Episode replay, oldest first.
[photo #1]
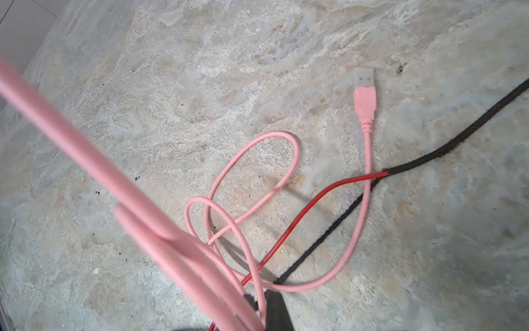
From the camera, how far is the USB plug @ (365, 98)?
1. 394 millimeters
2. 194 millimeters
2.
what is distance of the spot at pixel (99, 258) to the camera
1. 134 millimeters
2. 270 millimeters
2.
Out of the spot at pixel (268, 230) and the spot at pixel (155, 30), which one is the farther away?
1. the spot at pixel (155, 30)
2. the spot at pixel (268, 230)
1.
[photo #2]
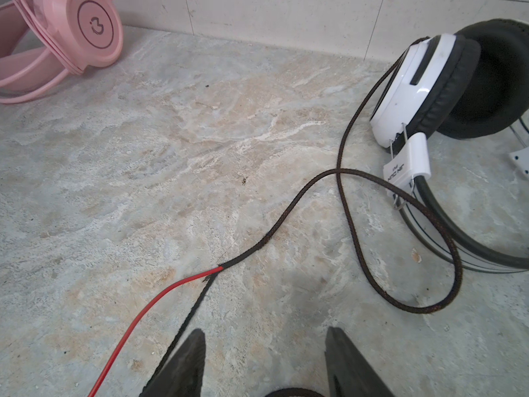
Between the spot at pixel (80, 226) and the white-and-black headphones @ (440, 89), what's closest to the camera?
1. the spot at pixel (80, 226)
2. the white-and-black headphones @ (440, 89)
2.
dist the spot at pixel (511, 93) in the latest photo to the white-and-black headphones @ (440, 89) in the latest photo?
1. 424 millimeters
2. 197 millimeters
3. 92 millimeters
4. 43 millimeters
3.
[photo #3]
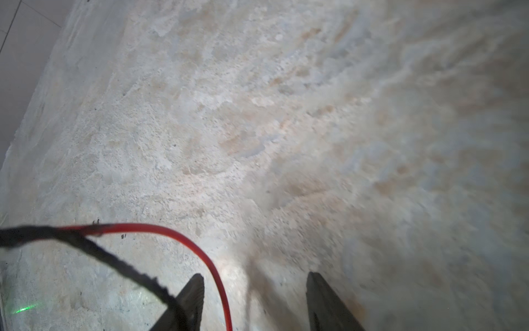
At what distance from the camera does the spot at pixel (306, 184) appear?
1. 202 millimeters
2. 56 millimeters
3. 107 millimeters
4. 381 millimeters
3.
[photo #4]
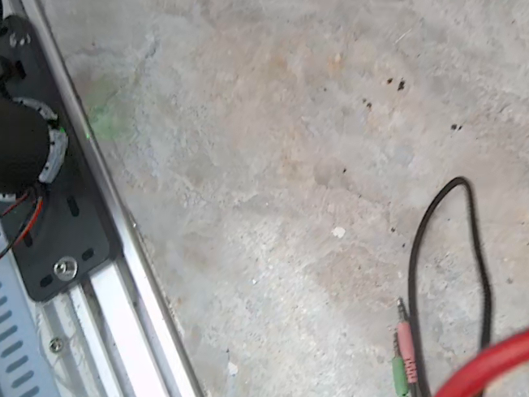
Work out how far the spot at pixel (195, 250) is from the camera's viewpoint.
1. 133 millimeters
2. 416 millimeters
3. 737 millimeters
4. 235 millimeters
2.
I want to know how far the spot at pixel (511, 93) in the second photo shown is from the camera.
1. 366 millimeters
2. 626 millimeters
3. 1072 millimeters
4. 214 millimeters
4.
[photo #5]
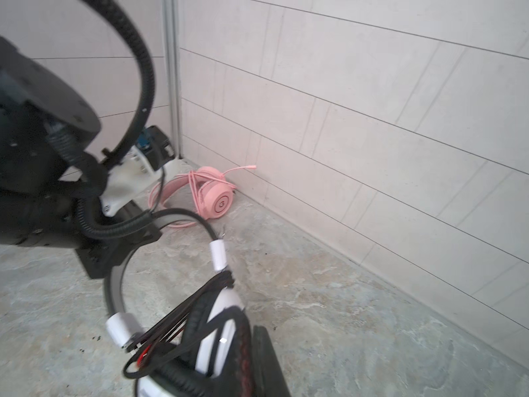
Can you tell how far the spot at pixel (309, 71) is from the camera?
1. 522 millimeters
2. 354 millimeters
1.
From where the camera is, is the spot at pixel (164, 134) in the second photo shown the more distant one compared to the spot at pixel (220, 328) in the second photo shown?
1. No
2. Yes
2.
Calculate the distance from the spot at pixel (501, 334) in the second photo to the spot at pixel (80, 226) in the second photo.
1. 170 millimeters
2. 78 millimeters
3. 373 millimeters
3.
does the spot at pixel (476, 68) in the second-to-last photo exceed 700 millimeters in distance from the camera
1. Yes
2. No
2.
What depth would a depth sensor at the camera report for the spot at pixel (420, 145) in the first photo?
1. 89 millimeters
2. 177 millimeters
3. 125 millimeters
2.
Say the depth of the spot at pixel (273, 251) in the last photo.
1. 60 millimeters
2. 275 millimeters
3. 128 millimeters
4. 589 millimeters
4.
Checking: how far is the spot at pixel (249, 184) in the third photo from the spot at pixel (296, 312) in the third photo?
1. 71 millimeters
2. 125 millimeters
1.
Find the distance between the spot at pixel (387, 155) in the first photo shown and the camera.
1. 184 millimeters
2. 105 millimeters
1.
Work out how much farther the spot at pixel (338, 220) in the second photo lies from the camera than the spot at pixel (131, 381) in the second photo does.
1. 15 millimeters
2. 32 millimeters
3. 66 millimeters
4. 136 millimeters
3.
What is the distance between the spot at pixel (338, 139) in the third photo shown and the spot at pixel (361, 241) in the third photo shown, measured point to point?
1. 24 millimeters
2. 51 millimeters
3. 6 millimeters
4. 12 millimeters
2.
